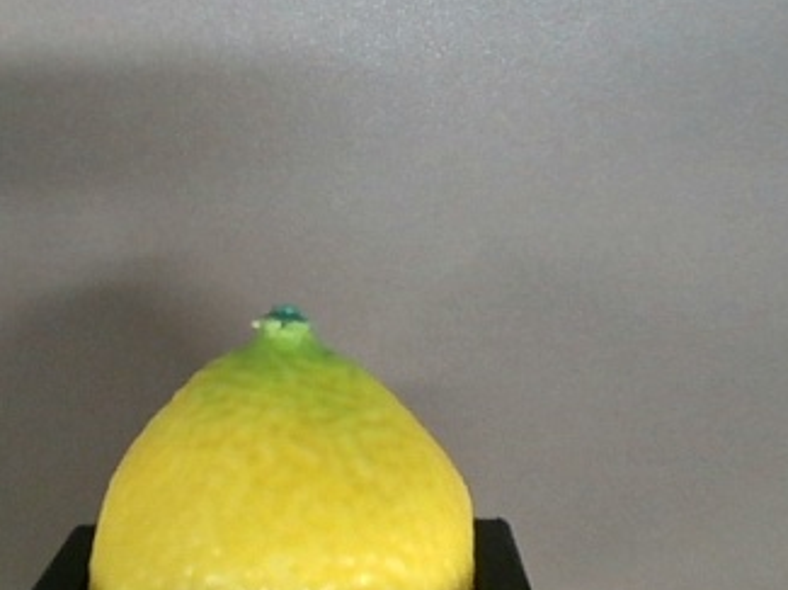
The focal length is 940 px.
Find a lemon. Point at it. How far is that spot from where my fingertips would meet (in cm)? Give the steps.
Where the fingertips would meet: pixel (290, 559), depth ~ 16.4 cm
Lemon: pixel (280, 566), depth ~ 11.0 cm
Forward = object depth - fingertip depth = 11.0 - 16.4 = -5.4 cm
Right of the fingertips ~ 0.2 cm
Down from the fingertips ~ -1.9 cm
Straight-line distance = sqrt(forward**2 + right**2 + down**2) = sqrt((-5.4)**2 + 0.2**2 + (-1.9)**2) = 5.7 cm
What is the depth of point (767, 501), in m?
0.250
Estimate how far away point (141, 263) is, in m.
0.217
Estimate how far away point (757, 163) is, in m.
0.232
